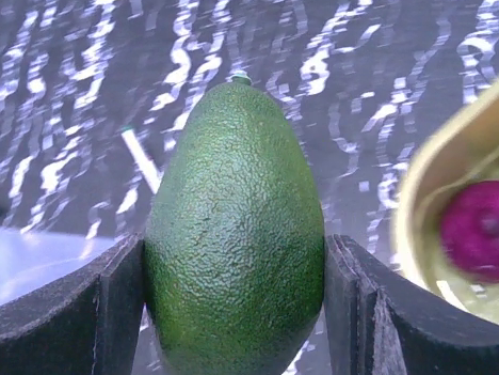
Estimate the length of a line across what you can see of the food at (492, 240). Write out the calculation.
Real size ≈ 7.2 cm
Edge pixels: (492, 181), (492, 281)
Apparent size = 281 − 181 = 100 px
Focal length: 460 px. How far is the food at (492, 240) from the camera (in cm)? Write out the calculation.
Distance = focal length × real size ÷ apparent size = 460 × 7.2 ÷ 100 = 33.1 cm
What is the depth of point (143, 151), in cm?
52.8
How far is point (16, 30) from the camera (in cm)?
66.0
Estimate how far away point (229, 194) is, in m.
0.123
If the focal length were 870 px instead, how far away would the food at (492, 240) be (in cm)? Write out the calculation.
Distance = focal length × real size ÷ apparent size = 870 × 7.2 ÷ 100 = 62.6 cm
